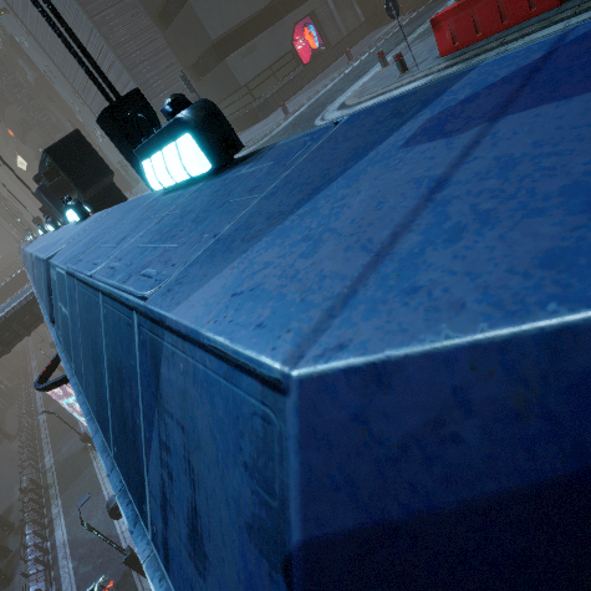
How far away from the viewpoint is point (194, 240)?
152 cm

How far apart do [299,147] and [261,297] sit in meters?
1.13

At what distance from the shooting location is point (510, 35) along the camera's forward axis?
8247 millimetres

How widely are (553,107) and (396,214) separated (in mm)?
359

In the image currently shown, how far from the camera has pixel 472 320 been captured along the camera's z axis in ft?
1.68

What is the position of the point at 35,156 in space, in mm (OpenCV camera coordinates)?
(-31555, -16895, 44294)

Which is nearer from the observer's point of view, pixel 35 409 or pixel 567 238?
pixel 567 238

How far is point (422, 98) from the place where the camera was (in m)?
1.31

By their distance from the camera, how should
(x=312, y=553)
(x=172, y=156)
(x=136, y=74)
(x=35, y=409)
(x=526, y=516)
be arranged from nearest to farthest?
(x=526, y=516)
(x=312, y=553)
(x=172, y=156)
(x=136, y=74)
(x=35, y=409)

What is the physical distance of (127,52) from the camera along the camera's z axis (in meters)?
19.8

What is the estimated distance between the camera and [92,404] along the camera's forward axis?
2.49m

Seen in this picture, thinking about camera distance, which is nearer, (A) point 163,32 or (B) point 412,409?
(B) point 412,409

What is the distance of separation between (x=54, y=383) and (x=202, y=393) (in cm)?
1115

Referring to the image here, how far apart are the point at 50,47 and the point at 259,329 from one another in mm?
32593

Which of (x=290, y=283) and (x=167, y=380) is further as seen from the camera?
(x=167, y=380)

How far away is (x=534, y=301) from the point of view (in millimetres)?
486

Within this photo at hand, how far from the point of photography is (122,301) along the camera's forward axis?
1.50 meters

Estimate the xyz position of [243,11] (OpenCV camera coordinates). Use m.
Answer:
(-2.71, -14.55, 19.31)

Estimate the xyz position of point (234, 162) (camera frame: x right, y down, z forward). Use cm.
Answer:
(-39, -85, 245)

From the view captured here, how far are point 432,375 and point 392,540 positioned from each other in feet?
0.81

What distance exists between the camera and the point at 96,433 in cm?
254

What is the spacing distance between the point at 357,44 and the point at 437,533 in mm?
28092

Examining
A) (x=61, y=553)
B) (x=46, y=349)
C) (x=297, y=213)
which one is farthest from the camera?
(x=46, y=349)
